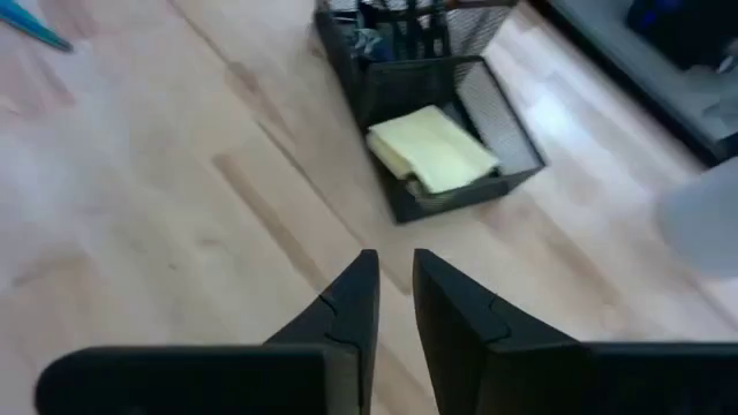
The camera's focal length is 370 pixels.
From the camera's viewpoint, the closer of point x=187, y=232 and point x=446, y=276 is point x=446, y=276.
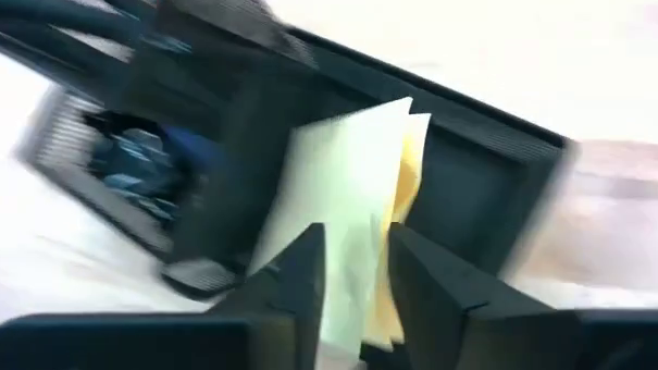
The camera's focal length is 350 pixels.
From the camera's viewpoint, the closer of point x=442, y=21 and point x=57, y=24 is point x=57, y=24.
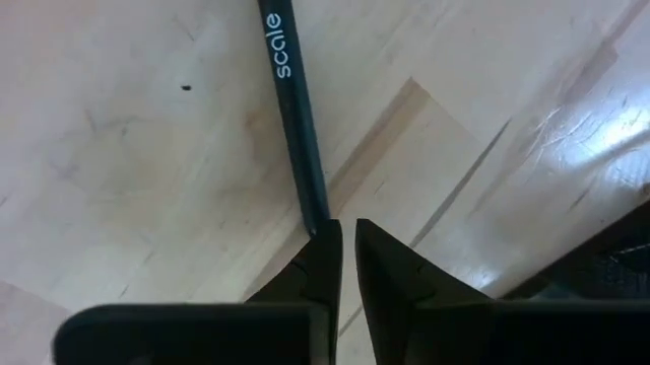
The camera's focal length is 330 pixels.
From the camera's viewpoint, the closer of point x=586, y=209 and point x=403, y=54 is point x=403, y=54.
